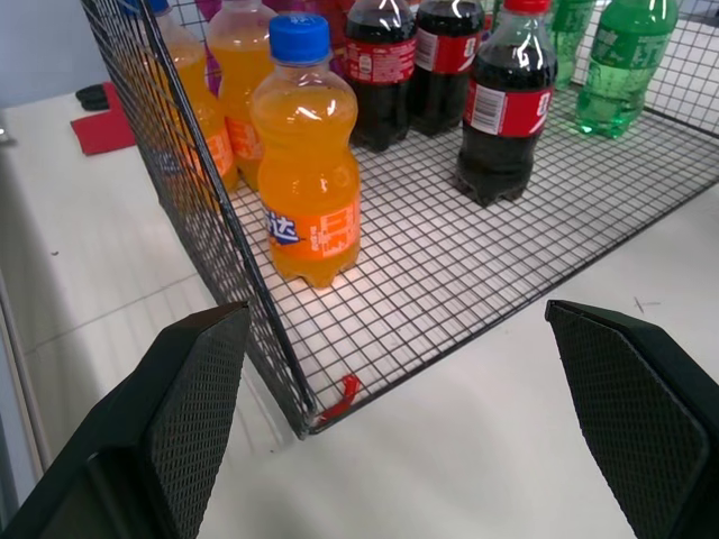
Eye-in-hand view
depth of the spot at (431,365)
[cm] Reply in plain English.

It's 25.6 cm away.

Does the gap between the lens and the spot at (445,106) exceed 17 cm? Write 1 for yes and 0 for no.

1

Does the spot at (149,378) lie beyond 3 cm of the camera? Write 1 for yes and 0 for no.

1

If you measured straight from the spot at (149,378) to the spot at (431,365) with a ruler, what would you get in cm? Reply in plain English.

Best guess: 20.6 cm.

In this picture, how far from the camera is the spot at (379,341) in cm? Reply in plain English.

Roughly 26.9 cm.

